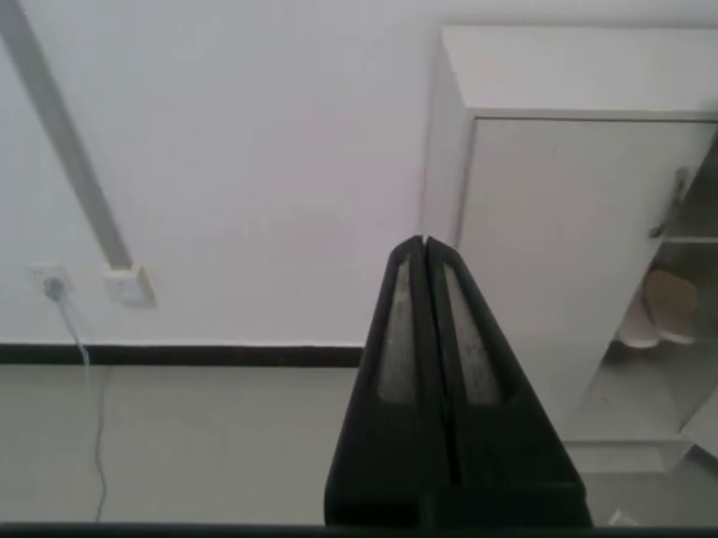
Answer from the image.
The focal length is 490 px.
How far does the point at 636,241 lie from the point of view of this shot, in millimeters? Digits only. 494
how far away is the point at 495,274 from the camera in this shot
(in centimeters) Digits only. 52.2
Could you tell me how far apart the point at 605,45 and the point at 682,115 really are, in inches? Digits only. 6.8
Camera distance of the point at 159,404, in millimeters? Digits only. 993
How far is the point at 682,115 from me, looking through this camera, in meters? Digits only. 0.399
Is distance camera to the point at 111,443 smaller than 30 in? no
